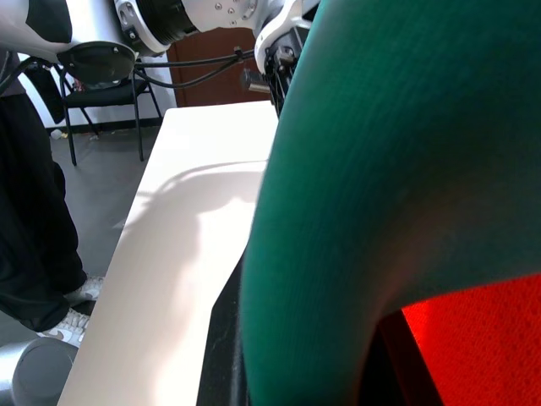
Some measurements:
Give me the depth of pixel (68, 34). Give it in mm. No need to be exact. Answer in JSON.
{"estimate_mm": 266}
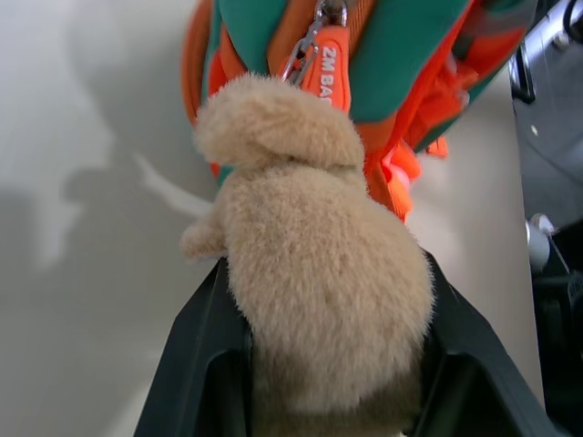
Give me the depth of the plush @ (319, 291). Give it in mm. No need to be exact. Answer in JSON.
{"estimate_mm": 59}
